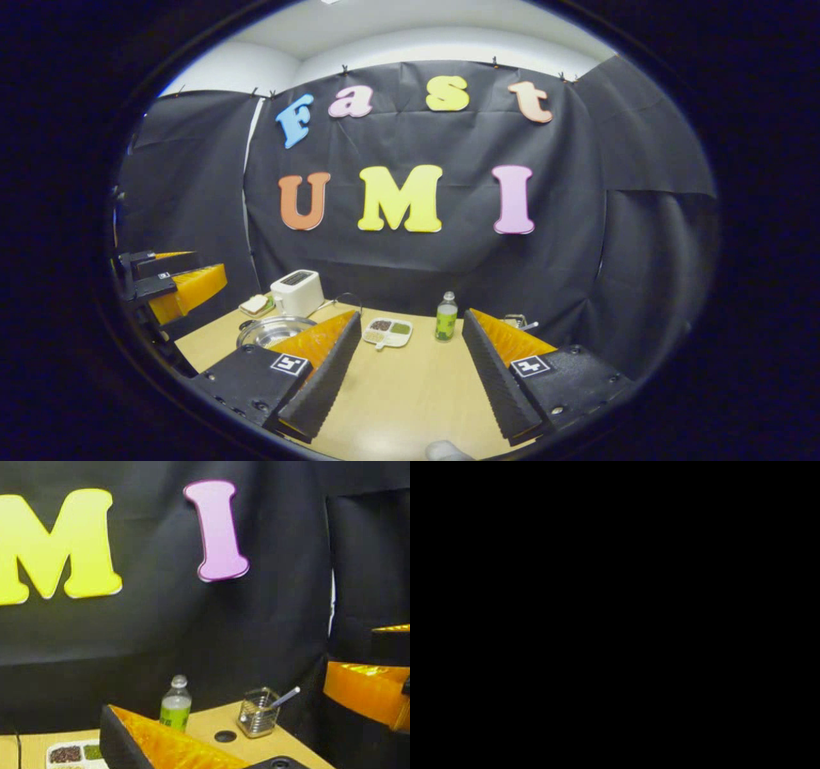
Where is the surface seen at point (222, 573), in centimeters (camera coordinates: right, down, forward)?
(5.0, -12.1, 93.6)

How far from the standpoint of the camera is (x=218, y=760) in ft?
0.369

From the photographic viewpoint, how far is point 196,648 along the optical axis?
3.160 ft

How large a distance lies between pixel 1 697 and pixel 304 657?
0.882m

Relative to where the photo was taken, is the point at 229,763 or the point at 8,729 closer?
the point at 229,763

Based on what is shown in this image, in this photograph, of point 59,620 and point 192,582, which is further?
point 192,582

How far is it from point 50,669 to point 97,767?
313 mm

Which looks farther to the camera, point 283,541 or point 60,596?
point 283,541

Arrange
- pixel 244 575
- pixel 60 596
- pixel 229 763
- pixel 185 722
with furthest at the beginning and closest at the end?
pixel 244 575 → pixel 60 596 → pixel 185 722 → pixel 229 763

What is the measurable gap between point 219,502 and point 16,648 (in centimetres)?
68.1

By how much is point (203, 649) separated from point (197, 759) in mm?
855

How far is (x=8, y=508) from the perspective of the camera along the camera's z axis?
635 mm

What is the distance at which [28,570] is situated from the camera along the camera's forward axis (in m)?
0.689

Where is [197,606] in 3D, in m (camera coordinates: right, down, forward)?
(-0.022, -0.027, 0.929)

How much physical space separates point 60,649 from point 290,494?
2.746ft

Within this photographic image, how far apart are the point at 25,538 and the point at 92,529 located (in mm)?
164

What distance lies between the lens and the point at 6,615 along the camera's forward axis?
677 millimetres

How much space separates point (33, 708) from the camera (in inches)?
29.55

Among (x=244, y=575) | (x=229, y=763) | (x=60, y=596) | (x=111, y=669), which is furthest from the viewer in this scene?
(x=244, y=575)

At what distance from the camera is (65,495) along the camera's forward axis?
0.706 m

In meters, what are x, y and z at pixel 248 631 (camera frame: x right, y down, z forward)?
(0.129, 0.054, 0.990)

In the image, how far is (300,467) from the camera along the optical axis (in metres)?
1.017

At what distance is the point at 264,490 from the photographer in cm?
96.9
